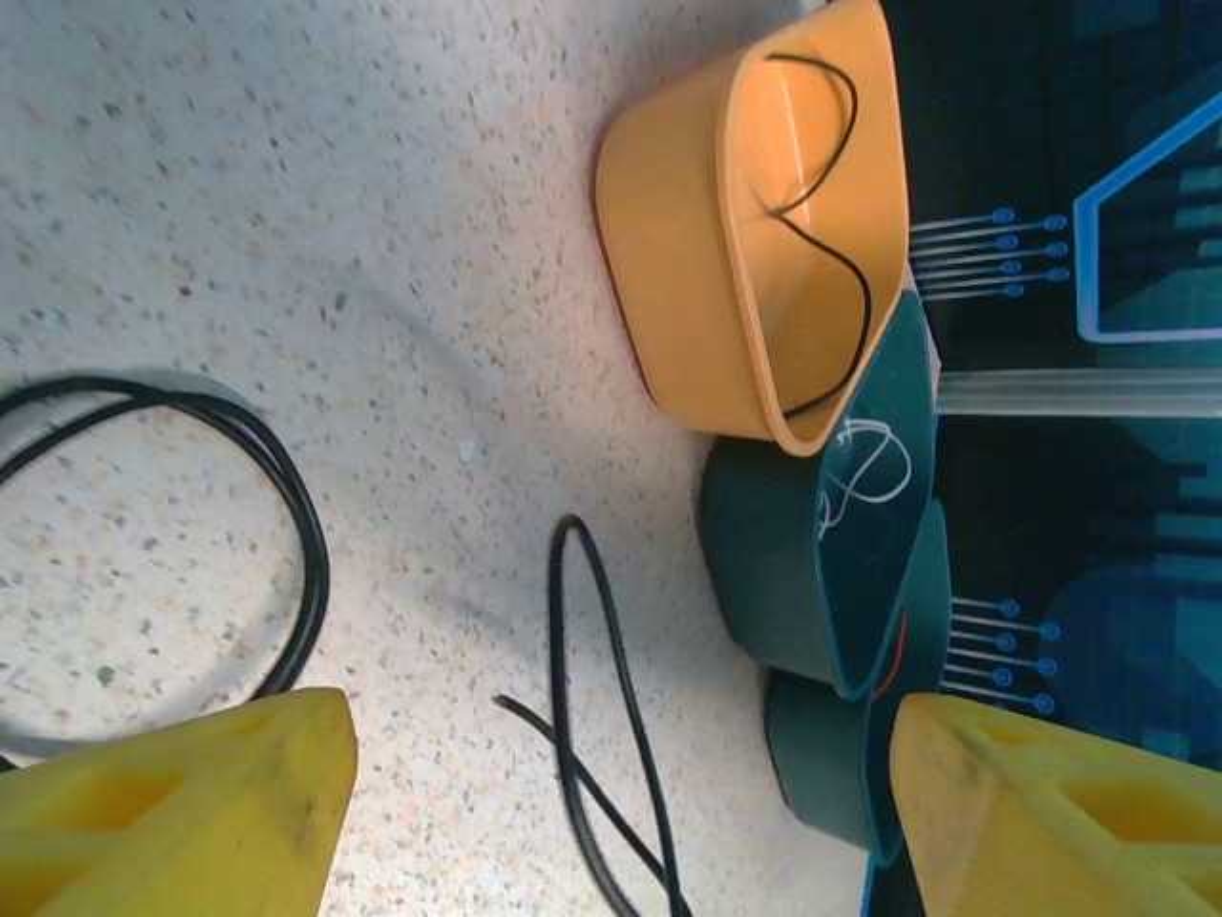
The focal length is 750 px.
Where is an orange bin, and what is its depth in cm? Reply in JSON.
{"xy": [753, 325], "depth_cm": 26.5}
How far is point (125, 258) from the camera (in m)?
0.16
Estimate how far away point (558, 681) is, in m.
0.28
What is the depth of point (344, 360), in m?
0.20
